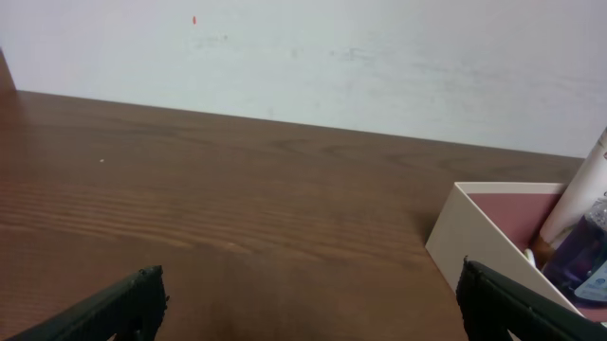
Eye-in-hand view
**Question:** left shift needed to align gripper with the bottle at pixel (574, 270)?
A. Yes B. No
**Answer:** B.

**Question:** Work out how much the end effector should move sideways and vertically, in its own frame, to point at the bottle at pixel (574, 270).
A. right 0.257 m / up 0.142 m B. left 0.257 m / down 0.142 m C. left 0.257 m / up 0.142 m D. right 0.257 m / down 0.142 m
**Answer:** D.

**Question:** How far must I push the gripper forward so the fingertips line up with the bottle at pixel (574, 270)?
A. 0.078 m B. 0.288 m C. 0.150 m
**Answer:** C.

